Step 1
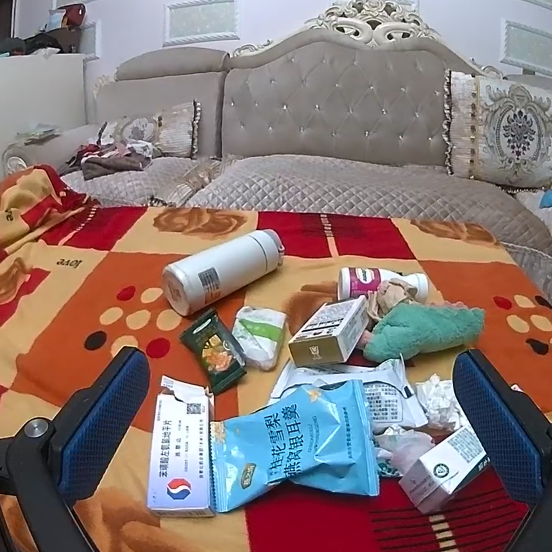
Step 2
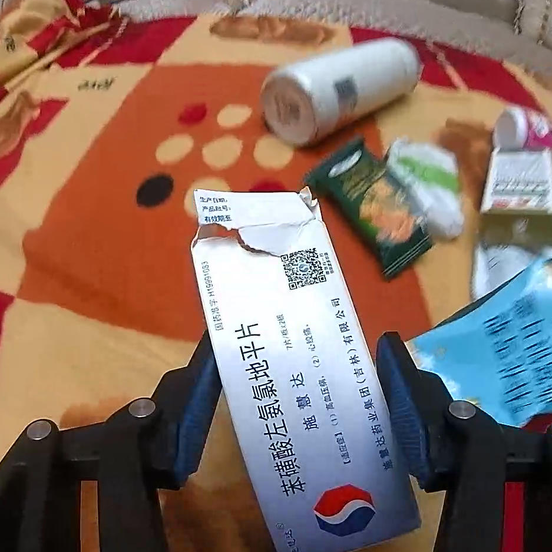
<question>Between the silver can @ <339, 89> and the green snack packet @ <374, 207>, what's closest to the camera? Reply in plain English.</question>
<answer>The green snack packet.</answer>
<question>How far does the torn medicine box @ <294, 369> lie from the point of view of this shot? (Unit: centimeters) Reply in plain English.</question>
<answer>It's about 9.6 cm away.</answer>
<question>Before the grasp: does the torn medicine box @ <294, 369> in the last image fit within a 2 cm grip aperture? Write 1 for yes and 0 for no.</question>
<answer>0</answer>
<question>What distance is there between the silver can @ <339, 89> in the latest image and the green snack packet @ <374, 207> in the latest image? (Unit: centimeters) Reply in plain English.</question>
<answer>Close to 10.0 cm.</answer>
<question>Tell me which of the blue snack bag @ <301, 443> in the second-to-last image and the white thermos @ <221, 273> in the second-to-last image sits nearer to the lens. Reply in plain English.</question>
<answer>Should be the blue snack bag.</answer>
